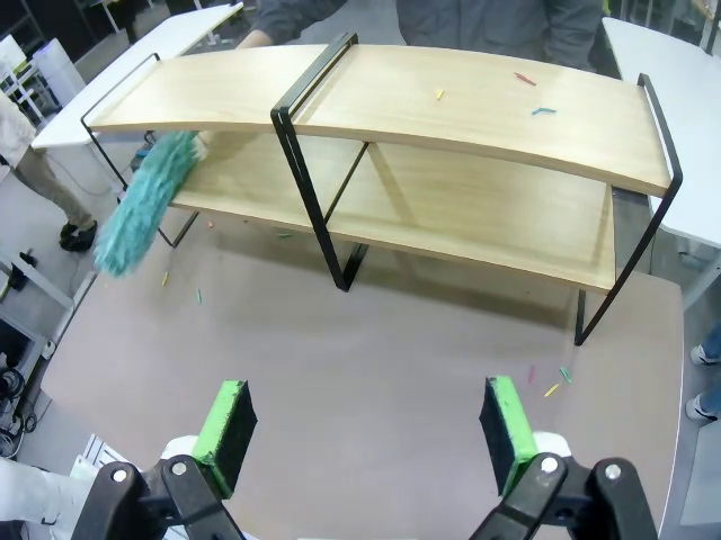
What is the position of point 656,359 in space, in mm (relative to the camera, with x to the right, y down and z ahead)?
(470, 130, 521)

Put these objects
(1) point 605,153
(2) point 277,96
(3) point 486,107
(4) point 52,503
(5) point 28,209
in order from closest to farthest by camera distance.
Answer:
(1) point 605,153 < (3) point 486,107 < (2) point 277,96 < (4) point 52,503 < (5) point 28,209

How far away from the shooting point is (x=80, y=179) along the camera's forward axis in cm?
260.8

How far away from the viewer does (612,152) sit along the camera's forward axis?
32.2 cm

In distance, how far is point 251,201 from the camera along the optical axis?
0.618 m

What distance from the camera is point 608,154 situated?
32.1cm

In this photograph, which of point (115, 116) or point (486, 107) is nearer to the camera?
point (486, 107)

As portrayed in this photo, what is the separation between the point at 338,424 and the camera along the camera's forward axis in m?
0.570

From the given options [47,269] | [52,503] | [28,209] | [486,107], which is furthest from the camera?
[28,209]

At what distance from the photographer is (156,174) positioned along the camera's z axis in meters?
0.601

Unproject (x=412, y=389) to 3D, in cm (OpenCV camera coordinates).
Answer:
(7.6, 16.5, 58.1)

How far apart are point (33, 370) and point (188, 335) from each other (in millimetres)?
1983

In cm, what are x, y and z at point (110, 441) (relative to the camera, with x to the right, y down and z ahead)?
(-45.3, 29.7, 60.0)

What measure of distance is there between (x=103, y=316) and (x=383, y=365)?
60.6cm

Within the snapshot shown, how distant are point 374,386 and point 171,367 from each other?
14.38 inches

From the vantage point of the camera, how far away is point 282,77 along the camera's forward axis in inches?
18.80

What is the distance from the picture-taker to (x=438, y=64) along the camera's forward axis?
1.429 ft

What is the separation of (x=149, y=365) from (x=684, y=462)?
1702mm

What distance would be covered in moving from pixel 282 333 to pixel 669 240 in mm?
1750

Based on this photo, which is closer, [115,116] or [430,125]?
[430,125]

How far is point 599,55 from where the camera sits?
1.486 m

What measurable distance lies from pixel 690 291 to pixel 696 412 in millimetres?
676

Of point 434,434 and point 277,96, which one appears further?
point 434,434
